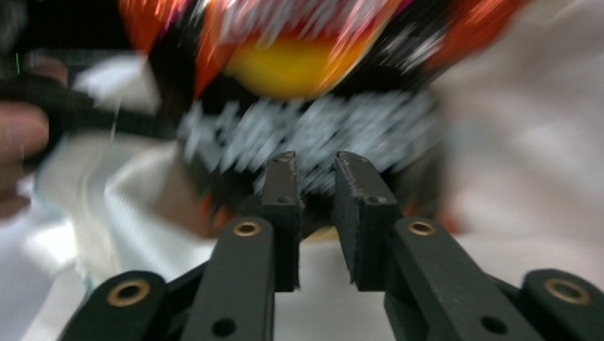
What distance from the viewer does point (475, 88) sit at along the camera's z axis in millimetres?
323

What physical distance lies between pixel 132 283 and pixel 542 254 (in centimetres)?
21.7

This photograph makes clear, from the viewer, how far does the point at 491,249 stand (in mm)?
197

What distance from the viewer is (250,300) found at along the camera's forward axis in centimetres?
5.3

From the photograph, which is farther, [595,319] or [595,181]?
[595,181]

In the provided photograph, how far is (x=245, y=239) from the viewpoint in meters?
0.068

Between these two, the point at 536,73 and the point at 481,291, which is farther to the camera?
the point at 536,73

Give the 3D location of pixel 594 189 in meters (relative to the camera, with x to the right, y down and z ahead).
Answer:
(0.193, 0.012, 0.215)

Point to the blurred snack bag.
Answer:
(310,64)

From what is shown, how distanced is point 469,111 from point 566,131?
0.237ft

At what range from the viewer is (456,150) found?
26.4 centimetres

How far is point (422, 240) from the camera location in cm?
6.8

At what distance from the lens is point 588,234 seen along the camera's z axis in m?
0.192

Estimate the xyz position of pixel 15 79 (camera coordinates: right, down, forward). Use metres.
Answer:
(-0.154, -0.049, 0.170)

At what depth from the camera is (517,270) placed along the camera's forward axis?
0.184m

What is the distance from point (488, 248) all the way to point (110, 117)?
0.806 ft

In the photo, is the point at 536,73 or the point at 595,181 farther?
the point at 536,73

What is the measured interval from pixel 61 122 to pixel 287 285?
178 millimetres
